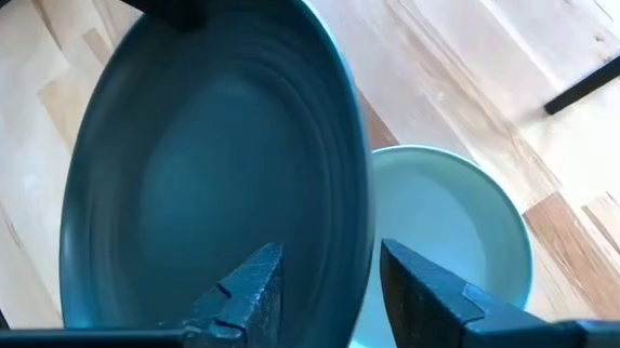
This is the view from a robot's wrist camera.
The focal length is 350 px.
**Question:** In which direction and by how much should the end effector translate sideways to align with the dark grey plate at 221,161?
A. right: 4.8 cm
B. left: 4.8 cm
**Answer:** B

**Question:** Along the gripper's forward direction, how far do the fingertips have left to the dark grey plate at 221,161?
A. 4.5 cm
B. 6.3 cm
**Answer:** B

